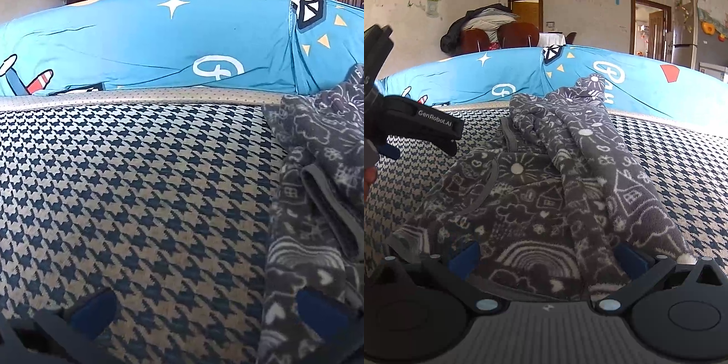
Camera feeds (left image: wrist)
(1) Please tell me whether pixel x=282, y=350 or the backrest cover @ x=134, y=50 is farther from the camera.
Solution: backrest cover @ x=134, y=50
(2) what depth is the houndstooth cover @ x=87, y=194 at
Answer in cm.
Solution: 28.0
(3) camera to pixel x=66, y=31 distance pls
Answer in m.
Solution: 0.436
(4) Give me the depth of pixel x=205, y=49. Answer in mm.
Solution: 409
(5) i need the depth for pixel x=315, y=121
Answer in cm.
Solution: 25.0
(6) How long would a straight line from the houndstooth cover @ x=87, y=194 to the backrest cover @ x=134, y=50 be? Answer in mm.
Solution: 269
